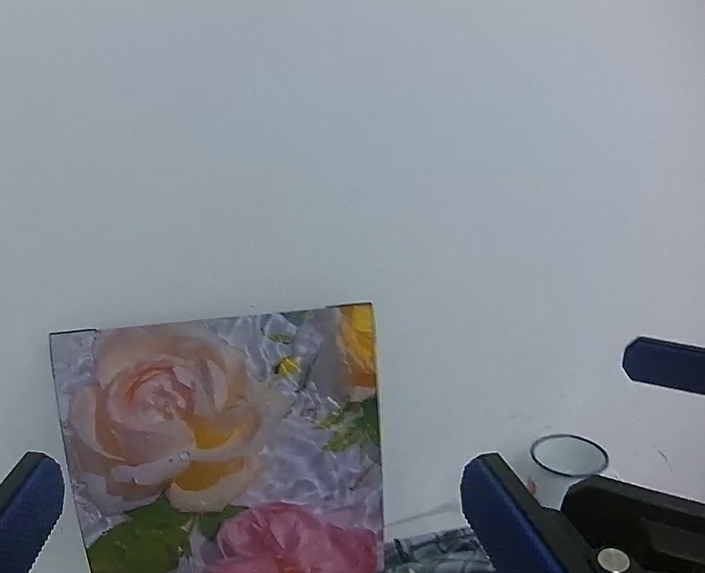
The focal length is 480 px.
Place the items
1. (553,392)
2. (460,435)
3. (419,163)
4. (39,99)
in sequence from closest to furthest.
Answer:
(39,99), (419,163), (460,435), (553,392)

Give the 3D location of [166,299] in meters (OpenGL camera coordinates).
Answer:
(-0.161, -0.010, -0.398)

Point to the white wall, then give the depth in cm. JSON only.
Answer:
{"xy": [263, 62], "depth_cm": 40.5}

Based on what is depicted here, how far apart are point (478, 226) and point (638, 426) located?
0.567 m

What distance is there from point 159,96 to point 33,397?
294 millimetres

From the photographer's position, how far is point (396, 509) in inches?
21.65

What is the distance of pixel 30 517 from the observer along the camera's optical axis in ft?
0.249

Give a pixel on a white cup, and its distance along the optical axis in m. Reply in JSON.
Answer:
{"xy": [568, 461], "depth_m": 0.549}

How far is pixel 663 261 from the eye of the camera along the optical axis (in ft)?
2.377

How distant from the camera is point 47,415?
36.3 cm

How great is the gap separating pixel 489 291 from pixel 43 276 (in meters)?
0.468

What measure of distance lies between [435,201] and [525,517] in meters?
0.441

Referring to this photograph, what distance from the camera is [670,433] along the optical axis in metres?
0.849

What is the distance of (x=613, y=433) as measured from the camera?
0.728m

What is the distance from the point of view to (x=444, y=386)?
54.5 centimetres

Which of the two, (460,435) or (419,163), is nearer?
(419,163)

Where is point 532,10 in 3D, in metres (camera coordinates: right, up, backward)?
(0.252, 0.360, -0.531)

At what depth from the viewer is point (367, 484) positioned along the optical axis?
1.451 ft

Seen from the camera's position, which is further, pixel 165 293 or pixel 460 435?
pixel 460 435
